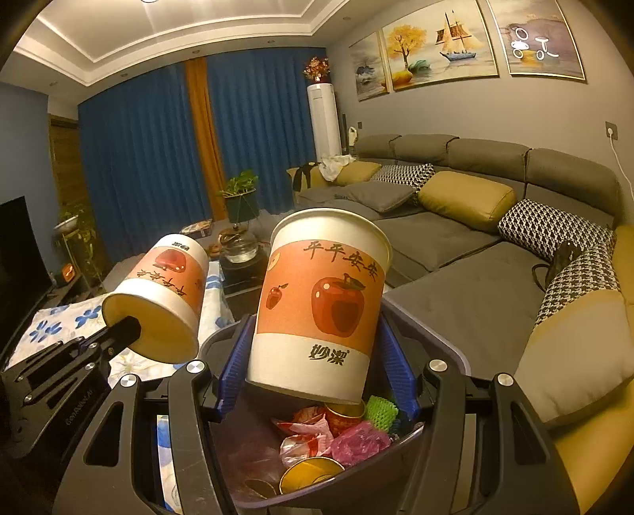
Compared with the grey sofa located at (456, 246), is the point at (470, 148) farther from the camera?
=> Yep.
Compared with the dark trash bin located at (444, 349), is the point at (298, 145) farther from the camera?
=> Yep.
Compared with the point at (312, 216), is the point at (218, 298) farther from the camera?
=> Yep.
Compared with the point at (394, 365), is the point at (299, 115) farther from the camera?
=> Yep.
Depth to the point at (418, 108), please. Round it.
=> 180 centimeters.
